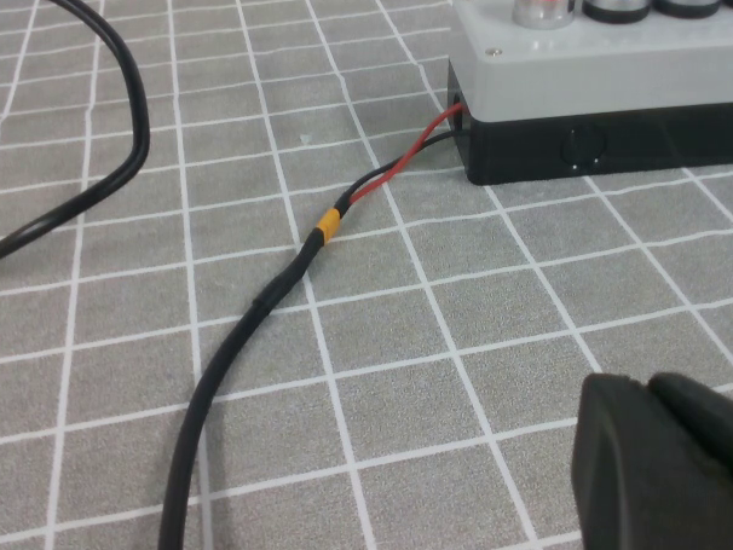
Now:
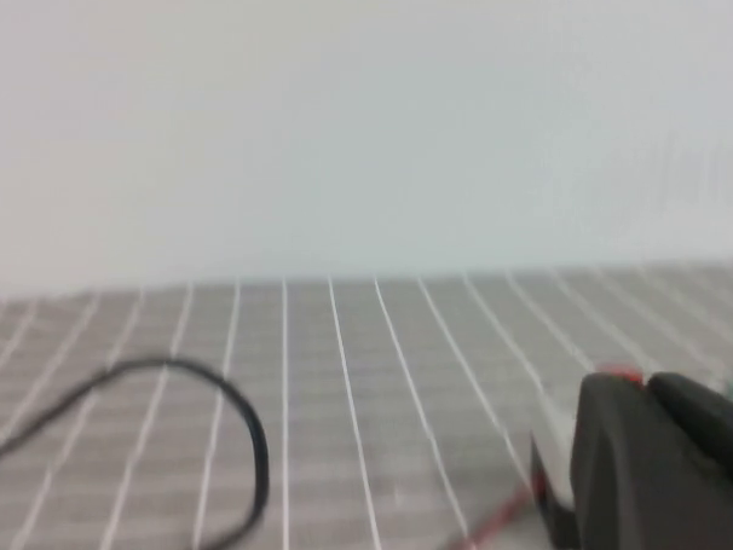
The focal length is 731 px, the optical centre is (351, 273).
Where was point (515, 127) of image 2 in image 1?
out of view
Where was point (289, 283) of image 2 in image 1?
out of view
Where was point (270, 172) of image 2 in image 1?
out of view
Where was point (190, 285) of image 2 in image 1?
out of view
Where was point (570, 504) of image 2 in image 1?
[488, 118]
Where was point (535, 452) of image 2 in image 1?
[452, 78]
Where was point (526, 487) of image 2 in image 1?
[441, 118]
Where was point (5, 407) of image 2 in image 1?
out of view
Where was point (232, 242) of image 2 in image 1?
out of view
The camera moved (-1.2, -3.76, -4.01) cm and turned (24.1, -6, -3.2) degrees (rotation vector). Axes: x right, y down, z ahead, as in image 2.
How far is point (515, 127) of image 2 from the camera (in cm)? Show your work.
Match in image 1: out of view, so can't triangulate
Estimated depth ~ 75.1 cm
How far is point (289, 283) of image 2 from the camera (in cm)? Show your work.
Match in image 1: out of view, so can't triangulate
Estimated depth ~ 80.0 cm
